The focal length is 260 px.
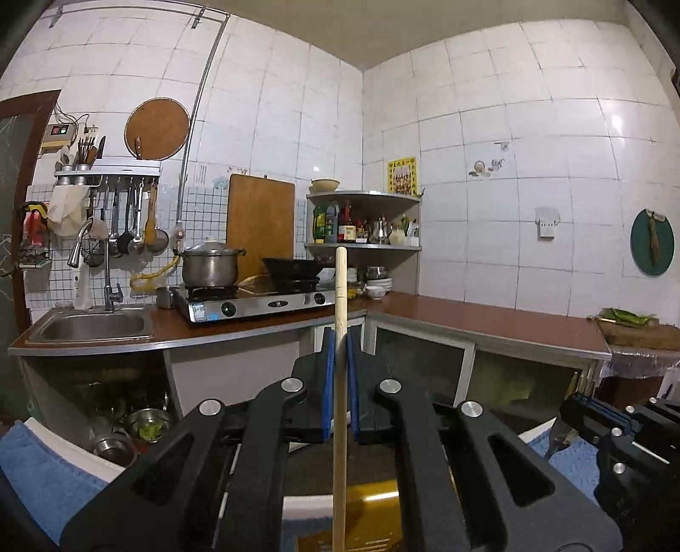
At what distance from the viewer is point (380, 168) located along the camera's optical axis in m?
1.89

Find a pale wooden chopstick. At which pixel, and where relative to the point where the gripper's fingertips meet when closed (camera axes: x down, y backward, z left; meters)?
(340,374), offset (0.012, 0.018, -0.001)

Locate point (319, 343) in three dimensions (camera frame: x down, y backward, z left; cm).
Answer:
(30.8, -107.8, 8.6)

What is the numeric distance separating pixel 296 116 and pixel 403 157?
81.2 centimetres

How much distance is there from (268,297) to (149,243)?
0.64 metres

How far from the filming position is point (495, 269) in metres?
1.31

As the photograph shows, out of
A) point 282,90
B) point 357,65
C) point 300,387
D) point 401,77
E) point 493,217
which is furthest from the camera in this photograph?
point 357,65

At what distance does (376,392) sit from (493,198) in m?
1.56

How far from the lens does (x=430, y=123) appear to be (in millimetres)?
1540

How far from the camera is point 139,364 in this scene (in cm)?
65.8

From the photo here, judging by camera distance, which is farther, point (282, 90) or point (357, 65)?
point (357, 65)

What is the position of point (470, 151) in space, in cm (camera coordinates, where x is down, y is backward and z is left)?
(-74.1, -136.3, -80.9)

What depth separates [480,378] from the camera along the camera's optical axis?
34.19 inches

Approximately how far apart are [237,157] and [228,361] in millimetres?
1097

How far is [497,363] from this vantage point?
2.713ft

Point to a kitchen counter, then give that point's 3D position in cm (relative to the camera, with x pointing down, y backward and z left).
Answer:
[489,319], at (22.1, -104.7, -68.4)

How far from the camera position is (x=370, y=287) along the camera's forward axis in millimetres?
1577

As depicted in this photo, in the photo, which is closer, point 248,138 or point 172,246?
point 172,246

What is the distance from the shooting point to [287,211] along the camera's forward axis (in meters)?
1.57
